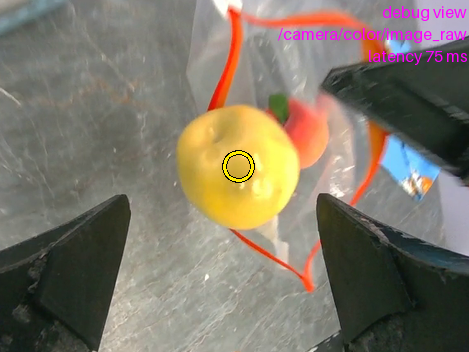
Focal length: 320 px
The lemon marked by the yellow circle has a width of 2.9 inches.
